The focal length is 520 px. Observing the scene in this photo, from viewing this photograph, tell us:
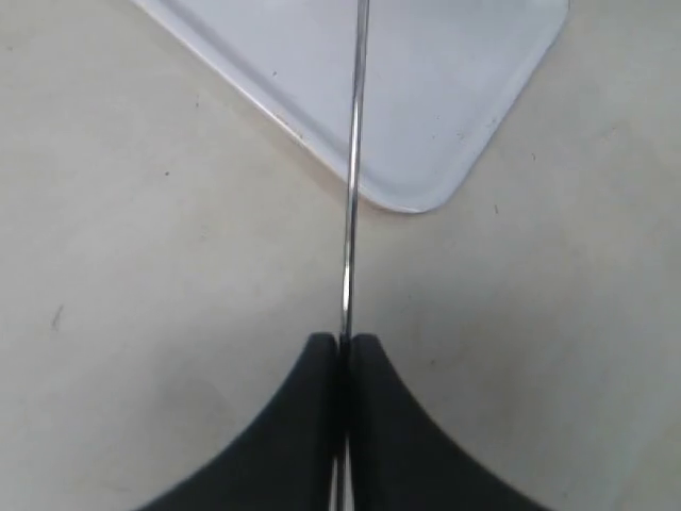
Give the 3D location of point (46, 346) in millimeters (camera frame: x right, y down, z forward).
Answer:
(-85, 33, 154)

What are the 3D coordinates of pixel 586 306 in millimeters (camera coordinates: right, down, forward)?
(113, 34, 240)

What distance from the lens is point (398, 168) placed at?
220 mm

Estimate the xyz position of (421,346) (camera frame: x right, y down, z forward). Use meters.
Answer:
(0.032, 0.044, 0.201)

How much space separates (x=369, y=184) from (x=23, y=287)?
0.398ft

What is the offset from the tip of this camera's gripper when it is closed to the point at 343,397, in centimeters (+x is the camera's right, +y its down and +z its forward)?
(-0.1, 0.1, -1.5)

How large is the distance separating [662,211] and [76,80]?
0.926 feet

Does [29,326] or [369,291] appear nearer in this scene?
[29,326]

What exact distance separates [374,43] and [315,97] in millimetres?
44

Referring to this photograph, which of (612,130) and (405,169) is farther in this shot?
(612,130)

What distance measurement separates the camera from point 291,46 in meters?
0.22

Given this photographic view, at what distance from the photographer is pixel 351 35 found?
0.23 m

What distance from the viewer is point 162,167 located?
0.18 metres

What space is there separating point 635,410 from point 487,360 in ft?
0.26

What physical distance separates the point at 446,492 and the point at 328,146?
0.16 metres

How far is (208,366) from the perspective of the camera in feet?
0.56

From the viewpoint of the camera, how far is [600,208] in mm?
262

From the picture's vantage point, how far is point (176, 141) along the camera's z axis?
0.615 ft

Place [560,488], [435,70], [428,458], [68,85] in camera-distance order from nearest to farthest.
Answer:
[428,458]
[68,85]
[560,488]
[435,70]

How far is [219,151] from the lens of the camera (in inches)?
7.59

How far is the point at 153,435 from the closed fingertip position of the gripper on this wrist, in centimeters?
7.4

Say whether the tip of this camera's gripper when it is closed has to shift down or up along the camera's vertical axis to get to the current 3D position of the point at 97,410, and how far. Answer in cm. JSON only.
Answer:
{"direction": "down", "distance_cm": 2.0}

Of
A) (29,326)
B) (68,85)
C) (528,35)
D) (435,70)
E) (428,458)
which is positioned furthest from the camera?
(528,35)

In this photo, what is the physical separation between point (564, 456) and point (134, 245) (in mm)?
183

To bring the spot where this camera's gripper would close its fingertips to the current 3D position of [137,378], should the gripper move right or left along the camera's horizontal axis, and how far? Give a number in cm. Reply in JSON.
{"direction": "left", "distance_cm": 6.3}

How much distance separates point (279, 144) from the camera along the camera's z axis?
0.20 metres

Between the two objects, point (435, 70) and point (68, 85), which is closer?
point (68, 85)
